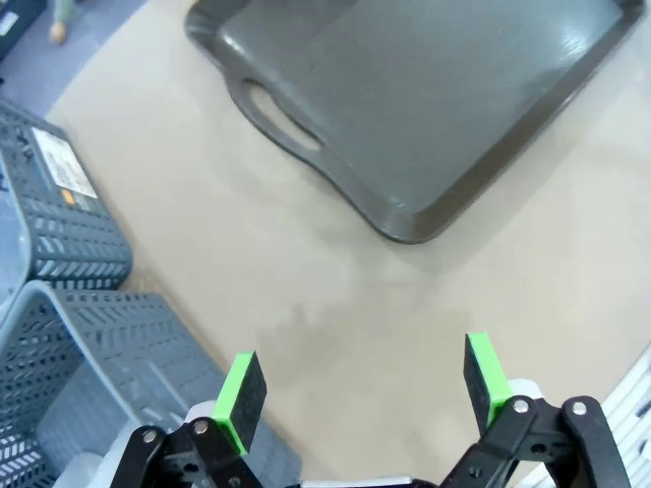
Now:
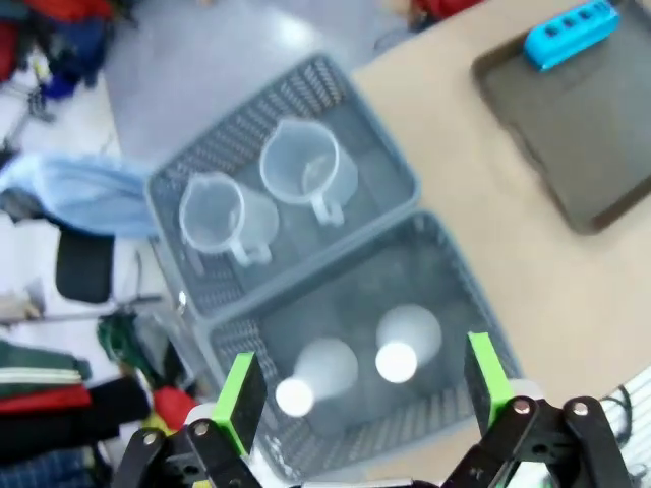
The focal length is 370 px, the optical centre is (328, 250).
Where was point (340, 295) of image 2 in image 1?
[79, 392]
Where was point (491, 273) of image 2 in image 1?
[257, 342]
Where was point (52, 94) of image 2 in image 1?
out of view
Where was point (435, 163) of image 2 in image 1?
[152, 182]
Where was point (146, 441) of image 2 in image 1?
on the gripper
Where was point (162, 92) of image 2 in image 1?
hidden
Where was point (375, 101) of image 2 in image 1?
[86, 116]
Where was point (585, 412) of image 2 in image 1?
on the gripper
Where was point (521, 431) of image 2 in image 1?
on the gripper
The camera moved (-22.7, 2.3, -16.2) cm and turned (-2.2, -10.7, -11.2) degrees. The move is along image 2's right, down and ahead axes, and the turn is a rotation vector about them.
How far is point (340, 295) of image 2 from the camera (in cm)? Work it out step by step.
In image 1: (79, 392)
Lens distortion: too large to triangulate
Depth by eye ≈ 49.8 cm
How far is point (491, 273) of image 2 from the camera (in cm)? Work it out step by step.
In image 1: (257, 342)
Lens distortion: too large to triangulate
Depth by eye ≈ 44.8 cm
